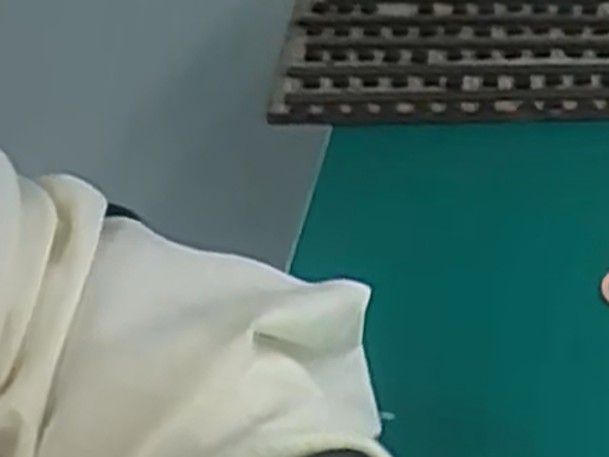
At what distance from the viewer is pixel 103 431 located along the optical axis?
0.854 ft

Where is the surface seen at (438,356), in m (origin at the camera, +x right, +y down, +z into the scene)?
(0.077, 0.074, 0.623)

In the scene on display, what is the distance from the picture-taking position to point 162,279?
29.3cm

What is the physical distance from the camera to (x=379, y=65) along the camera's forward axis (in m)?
0.577

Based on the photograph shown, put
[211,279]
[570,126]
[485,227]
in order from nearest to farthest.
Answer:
[211,279] < [570,126] < [485,227]

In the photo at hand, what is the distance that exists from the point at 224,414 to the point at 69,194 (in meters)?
0.094

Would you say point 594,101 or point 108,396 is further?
point 594,101

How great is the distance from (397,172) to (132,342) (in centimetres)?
31.5

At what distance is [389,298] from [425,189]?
9.4cm

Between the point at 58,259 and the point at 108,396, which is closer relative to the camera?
the point at 108,396

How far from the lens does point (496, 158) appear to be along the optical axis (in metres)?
0.540

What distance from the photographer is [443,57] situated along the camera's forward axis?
1.915 feet

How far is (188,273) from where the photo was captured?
0.295m

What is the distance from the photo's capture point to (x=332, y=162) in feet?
1.842

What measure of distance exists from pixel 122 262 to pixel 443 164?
27.6cm

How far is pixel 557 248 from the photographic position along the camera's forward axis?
56.4cm

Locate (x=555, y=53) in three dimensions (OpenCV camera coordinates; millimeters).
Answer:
(136, -96, 576)

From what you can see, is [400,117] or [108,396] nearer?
[108,396]

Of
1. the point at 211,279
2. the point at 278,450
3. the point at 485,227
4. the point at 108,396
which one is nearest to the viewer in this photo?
the point at 278,450

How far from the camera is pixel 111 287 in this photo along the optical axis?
0.291 m

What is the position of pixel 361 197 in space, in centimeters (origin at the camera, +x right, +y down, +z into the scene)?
(3.1, -1.7, 58.2)

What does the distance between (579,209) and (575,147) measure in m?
0.036

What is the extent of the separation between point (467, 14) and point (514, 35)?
0.036 m
